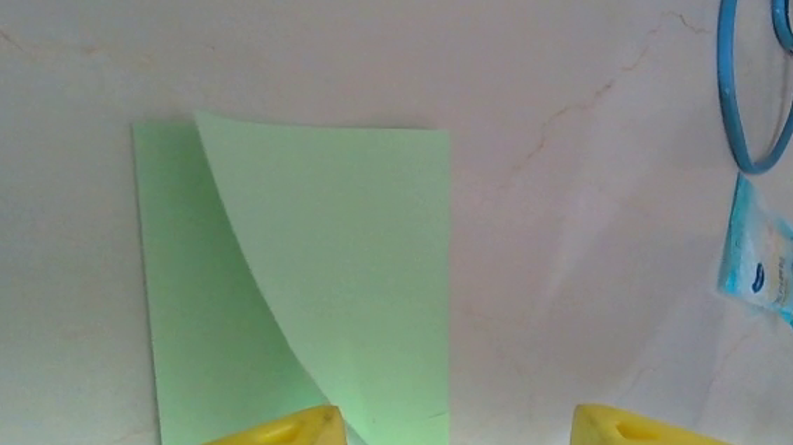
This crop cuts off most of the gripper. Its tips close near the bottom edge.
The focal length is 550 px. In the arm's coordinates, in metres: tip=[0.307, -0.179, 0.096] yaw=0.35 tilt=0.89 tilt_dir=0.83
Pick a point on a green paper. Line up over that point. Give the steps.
Green paper: at (229, 372)
Going straight down, the gripper lands at: (238, 344)
Gap right in the picture ≈ -0.003 m
Gap up in the picture ≈ -0.008 m
Picture right, in the arm's axes = (cos(yaw), sin(yaw)) = (cos(0.35), sin(0.35)) = (0.939, 0.343)
Picture up, in the arm's axes = (-sin(yaw), cos(yaw)) = (-0.343, 0.939)
Move = gap right * picture right + gap up * picture up = -0.003 * (0.939, 0.343) + (-0.008) * (-0.343, 0.939) = (0.000, -0.009) m
Goal = tip + move = (0.307, -0.179) + (0.000, -0.009) = (0.307, -0.188) m
Length of the move = sqrt(0.000^2 + (-0.009)^2) = 0.009 m
Lined up already (within 0.02 m)? 0.009 < 0.02, so yes
